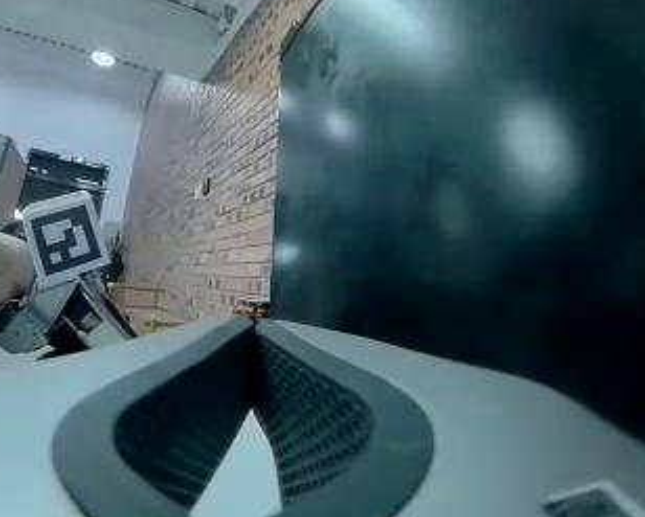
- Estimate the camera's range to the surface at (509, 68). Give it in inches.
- It's 5.7in away.
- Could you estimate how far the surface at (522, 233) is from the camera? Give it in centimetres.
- Its depth is about 14.8cm.
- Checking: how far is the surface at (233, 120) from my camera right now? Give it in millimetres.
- Maybe 1535mm.
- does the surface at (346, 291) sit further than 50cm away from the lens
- no
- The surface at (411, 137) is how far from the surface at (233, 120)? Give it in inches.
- I get 62.0in.
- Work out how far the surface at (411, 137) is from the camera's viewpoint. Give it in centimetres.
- Maybe 20.2cm.
